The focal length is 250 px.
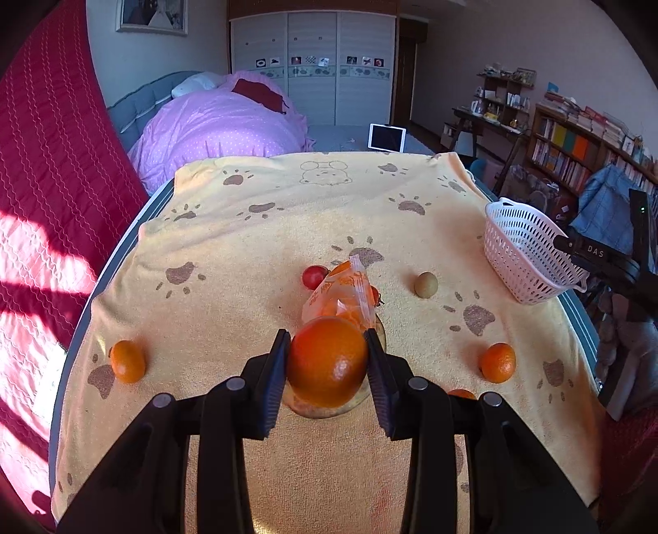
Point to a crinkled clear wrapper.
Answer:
[339, 293]

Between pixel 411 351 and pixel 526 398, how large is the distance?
146mm

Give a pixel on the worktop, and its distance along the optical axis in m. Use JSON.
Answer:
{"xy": [253, 226], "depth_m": 0.343}

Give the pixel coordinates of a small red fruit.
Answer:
(315,277)

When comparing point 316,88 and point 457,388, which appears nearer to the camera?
point 457,388

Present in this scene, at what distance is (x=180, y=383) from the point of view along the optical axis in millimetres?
193

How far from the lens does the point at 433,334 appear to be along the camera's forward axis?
240mm

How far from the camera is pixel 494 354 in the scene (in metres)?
0.189

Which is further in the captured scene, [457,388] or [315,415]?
[457,388]

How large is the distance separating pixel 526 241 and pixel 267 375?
445mm

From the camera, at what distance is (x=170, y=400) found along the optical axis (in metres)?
0.061

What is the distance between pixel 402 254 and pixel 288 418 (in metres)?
0.241

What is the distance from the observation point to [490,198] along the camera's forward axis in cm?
48.1

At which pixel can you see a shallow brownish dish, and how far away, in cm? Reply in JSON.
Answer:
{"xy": [325, 413], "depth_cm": 17.0}

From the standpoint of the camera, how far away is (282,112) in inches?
62.96

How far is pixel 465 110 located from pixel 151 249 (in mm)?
3320

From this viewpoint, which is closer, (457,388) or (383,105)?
(457,388)

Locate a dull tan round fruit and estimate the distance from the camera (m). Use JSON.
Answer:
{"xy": [425, 284], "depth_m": 0.264}

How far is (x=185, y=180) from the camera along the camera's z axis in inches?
17.68

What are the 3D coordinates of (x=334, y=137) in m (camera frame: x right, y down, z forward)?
(0.070, -1.135, 1.947)

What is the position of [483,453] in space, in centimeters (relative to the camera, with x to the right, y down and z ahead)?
(4.1, 4.8, 4.4)

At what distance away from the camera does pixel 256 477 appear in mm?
140
